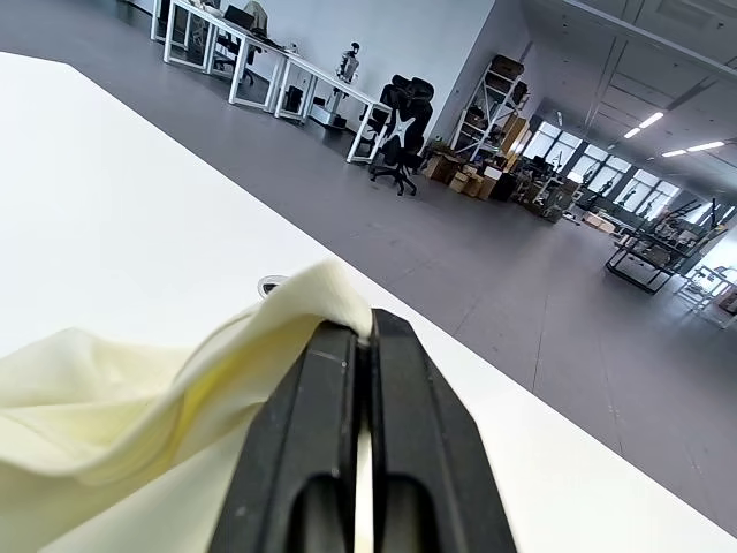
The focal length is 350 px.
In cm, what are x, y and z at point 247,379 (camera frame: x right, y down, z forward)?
(-3.5, 2.4, 10.0)

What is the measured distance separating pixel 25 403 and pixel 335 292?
0.226m

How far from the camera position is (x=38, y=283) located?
0.286m

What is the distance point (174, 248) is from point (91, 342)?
176mm

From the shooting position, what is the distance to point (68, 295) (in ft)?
0.949

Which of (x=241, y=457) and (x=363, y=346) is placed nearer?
(x=241, y=457)

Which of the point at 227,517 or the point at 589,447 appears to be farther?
the point at 589,447

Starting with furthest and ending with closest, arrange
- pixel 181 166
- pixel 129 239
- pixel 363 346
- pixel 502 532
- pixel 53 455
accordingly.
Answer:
pixel 181 166
pixel 129 239
pixel 53 455
pixel 363 346
pixel 502 532

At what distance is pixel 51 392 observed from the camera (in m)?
0.205

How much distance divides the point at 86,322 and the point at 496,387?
1.354 feet

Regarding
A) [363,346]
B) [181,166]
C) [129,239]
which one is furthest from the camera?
[181,166]

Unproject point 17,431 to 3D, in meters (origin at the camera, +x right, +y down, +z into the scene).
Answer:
(-0.180, 0.069, 0.176)

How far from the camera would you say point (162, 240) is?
39.1 centimetres

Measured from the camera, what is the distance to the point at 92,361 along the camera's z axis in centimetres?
22.8

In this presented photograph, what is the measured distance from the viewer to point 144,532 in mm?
112

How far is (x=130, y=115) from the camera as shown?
627mm

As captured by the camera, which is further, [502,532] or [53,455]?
[53,455]

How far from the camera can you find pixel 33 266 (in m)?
0.298

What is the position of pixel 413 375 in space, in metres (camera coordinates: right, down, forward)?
(0.009, 0.016, 0.069)

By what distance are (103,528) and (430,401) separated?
0.428ft

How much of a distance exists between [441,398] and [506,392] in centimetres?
39.8

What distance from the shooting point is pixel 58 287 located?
0.291m

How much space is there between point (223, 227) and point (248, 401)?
0.410 metres
